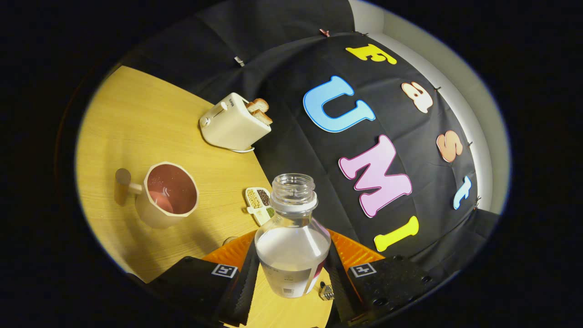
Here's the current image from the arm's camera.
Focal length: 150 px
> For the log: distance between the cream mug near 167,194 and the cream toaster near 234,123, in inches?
Around 11 inches, point to point.
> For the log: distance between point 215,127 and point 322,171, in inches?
Around 18 inches, point to point.
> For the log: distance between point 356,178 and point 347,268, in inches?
Around 23 inches, point to point.
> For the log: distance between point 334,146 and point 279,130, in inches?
Around 11 inches, point to point.
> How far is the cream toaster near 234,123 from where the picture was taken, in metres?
The cream toaster near 234,123 sits about 0.37 metres away.
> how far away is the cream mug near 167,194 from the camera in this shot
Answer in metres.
Around 0.18 metres.
